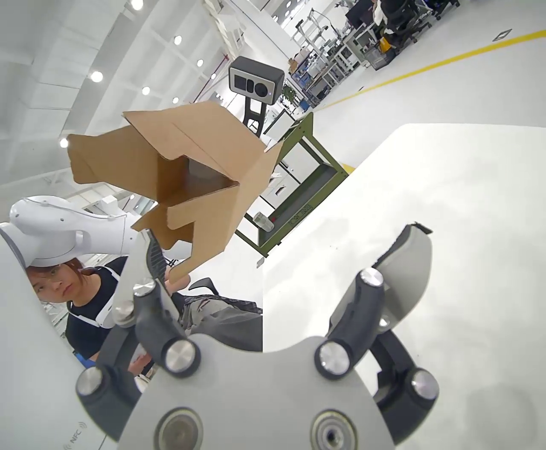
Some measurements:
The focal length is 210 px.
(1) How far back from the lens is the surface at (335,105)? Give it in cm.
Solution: 422.7
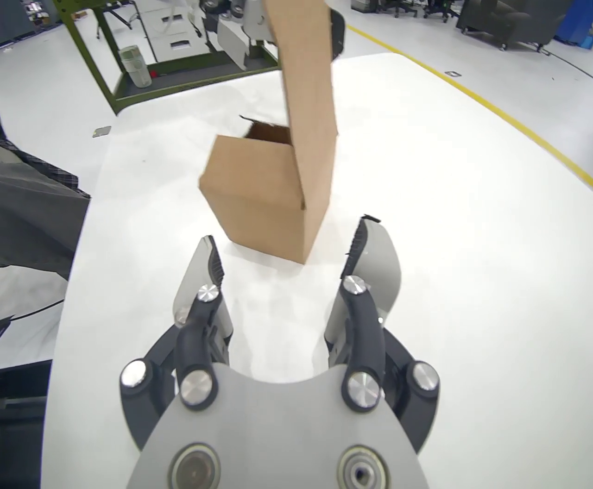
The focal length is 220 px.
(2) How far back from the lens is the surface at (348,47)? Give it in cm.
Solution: 214.0
